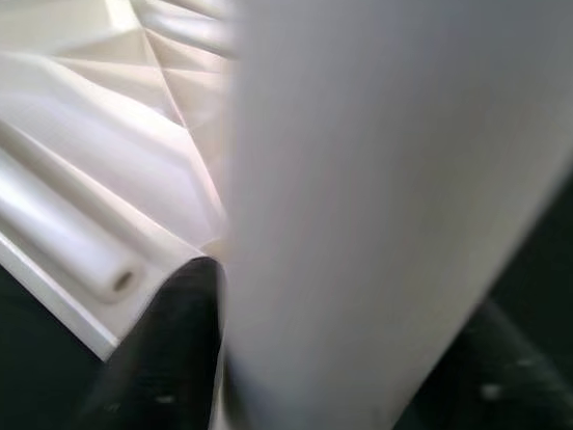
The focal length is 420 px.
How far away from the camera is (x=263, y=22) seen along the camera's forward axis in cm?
5.0

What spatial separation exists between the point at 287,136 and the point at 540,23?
30mm

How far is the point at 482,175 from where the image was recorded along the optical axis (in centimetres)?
5.1

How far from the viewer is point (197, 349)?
0.210 feet

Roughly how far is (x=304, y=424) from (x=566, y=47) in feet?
0.196

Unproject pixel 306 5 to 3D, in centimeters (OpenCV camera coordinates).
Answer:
(0.2, -2.3, 4.6)

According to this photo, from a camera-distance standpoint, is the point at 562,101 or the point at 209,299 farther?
the point at 209,299

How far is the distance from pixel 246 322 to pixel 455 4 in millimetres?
47

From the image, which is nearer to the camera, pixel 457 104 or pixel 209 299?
pixel 457 104

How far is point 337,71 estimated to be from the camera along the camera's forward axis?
4.8 cm

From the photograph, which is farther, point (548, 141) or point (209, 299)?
point (209, 299)

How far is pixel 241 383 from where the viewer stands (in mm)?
67

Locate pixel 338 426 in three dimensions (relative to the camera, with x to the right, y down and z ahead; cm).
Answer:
(0.8, 3.2, 6.4)

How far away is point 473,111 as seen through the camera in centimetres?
4.8

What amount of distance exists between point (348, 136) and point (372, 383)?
3.5 cm

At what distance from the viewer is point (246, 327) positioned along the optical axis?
61 millimetres

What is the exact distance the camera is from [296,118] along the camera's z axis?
5.2 centimetres

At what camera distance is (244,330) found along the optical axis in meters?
0.062

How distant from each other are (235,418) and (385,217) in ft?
0.150

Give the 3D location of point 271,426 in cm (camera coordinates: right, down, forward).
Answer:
(-0.2, 3.4, 6.7)
